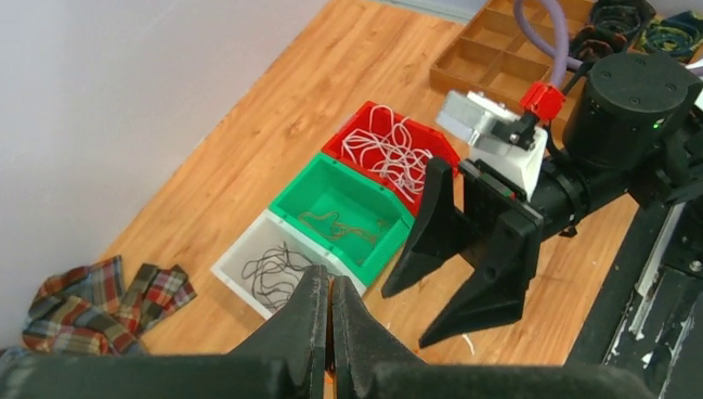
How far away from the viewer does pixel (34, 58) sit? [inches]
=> 23.1 in
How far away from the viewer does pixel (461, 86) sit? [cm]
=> 79.7 cm
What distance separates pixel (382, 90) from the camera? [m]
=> 0.872 m
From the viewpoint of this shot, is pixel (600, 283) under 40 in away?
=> Yes
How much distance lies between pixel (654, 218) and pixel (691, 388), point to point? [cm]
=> 22.7 cm
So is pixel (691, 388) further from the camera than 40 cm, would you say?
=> Yes
